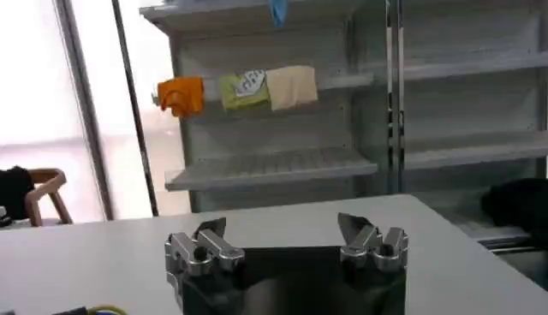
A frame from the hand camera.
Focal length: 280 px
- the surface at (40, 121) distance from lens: 184.1 cm
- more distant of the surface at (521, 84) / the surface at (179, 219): The surface at (521, 84)
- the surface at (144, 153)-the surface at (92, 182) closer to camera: The surface at (144, 153)
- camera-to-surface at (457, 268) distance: 38.4 cm
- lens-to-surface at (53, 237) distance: 62.0 cm
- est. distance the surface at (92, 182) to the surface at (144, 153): 110.3 cm
